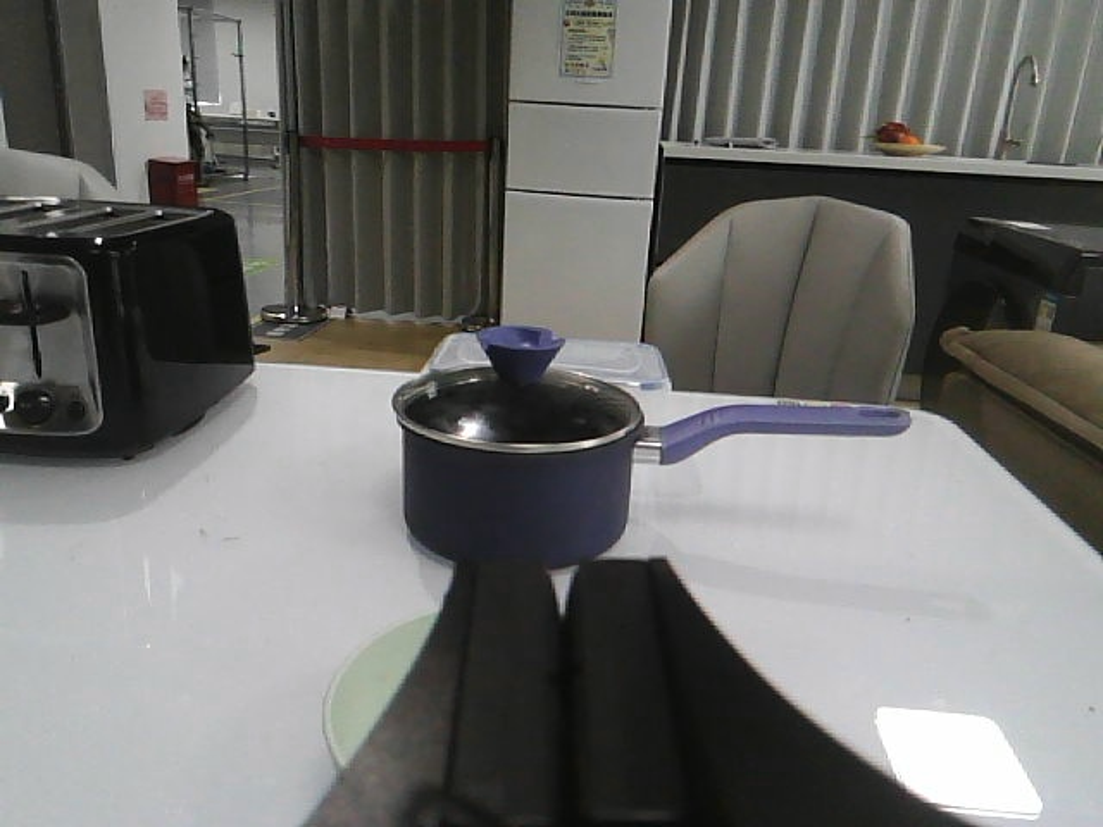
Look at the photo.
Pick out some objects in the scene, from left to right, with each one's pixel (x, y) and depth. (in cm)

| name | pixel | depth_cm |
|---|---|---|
| black toaster | [123, 324] | 63.8 |
| light green plate | [357, 696] | 39.4 |
| dark blue saucepan | [512, 457] | 49.9 |
| beige upholstered chair | [812, 297] | 156.4 |
| beige upholstered chair | [1033, 400] | 138.2 |
| brown cushion | [1059, 378] | 135.5 |

